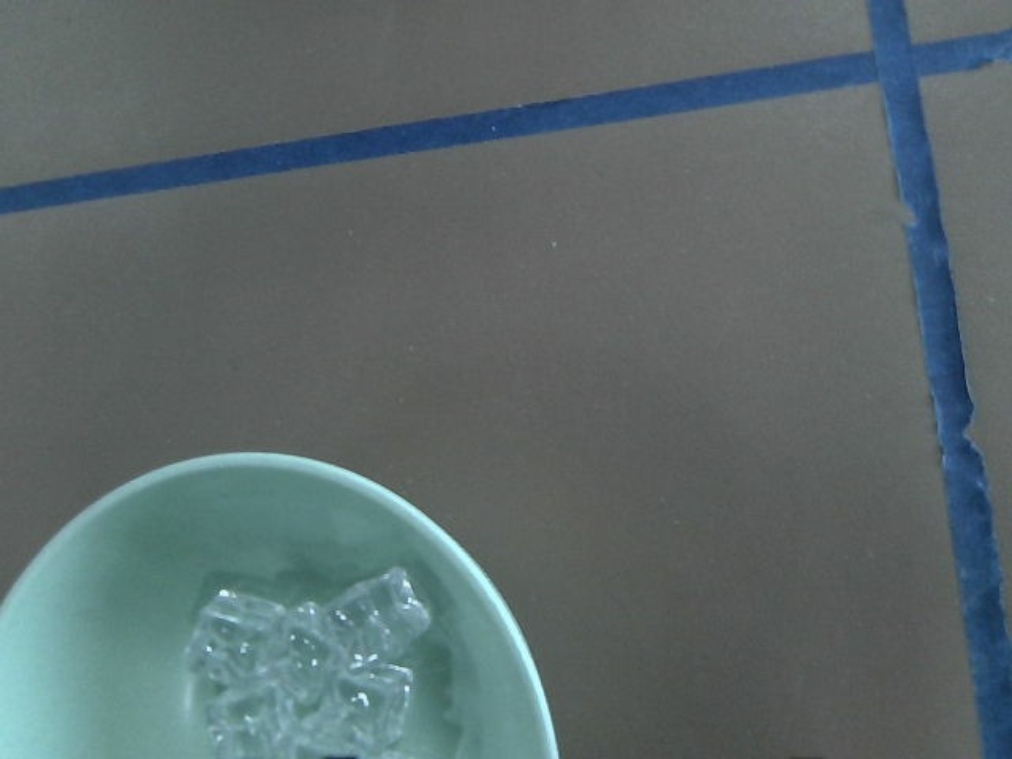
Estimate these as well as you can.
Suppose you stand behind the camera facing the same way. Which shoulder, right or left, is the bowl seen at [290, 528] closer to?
left
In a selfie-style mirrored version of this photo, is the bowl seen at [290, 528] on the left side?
no
